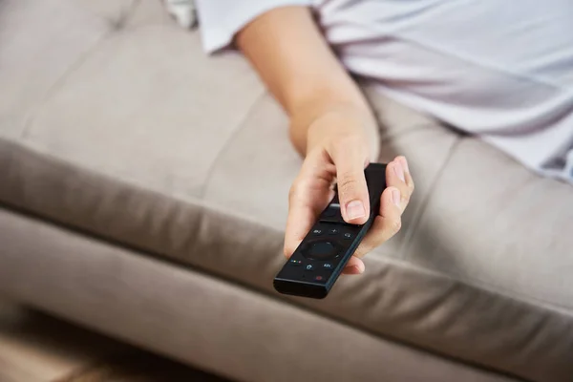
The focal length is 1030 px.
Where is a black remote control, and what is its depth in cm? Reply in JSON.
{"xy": [328, 244], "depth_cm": 78.3}
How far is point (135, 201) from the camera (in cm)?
100.5
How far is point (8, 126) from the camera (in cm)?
104.1
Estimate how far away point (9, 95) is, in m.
1.061
